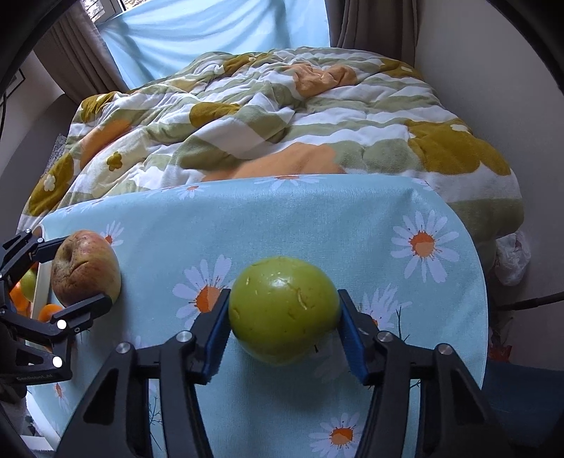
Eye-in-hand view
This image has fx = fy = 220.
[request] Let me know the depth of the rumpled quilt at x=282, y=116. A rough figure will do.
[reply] 451 mm.
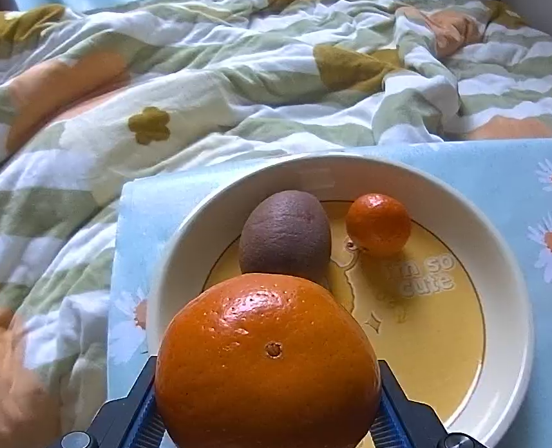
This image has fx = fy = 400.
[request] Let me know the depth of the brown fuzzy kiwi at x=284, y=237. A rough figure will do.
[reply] 201 mm.
